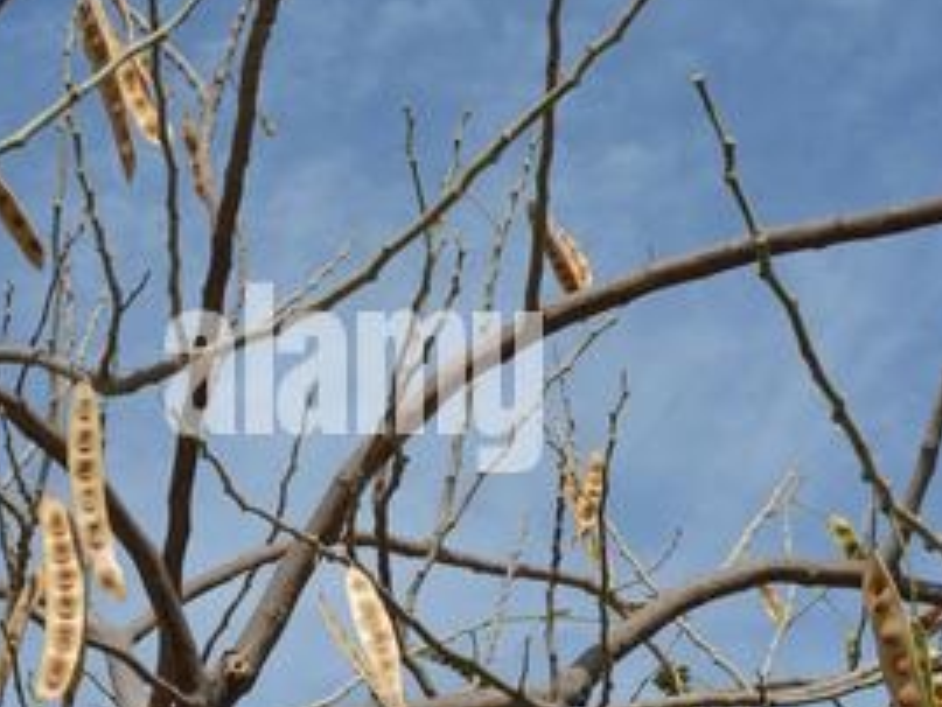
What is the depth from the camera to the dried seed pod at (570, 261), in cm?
449.2
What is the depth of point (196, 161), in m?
4.283
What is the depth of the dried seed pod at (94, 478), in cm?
342.8
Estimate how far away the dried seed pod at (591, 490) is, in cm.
477.0
